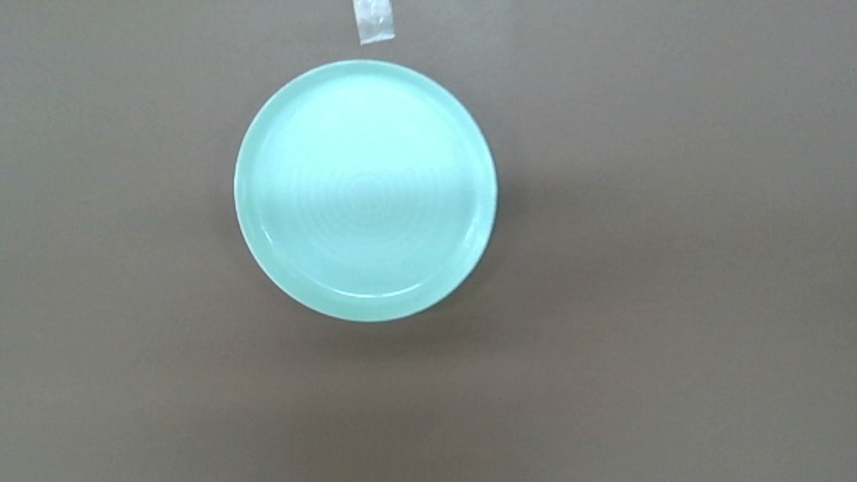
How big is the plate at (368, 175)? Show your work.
True size ≈ 18.5 cm
Opposite edges: (234, 190), (496, 190)
Apparent size = 496 - 234 = 262 px
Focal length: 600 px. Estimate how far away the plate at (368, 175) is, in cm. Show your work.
Distance = focal length * true size / apparent size = 600 * 18.5 / 262 = 42.4 cm
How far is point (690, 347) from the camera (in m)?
0.47
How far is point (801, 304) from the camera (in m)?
0.46
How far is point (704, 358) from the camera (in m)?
0.47
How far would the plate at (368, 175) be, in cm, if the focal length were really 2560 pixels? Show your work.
Distance = focal length * true size / apparent size = 2560 * 18.5 / 262 = 180.8 cm
